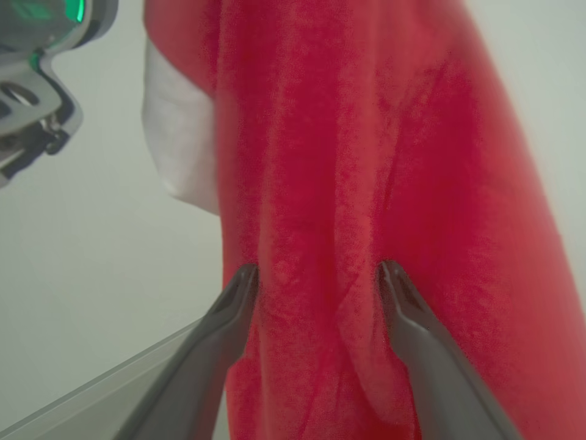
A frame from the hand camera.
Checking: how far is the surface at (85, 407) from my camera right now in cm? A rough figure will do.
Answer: roughly 62 cm
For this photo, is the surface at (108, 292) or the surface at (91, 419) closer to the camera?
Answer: the surface at (108, 292)
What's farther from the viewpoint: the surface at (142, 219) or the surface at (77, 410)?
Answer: the surface at (77, 410)
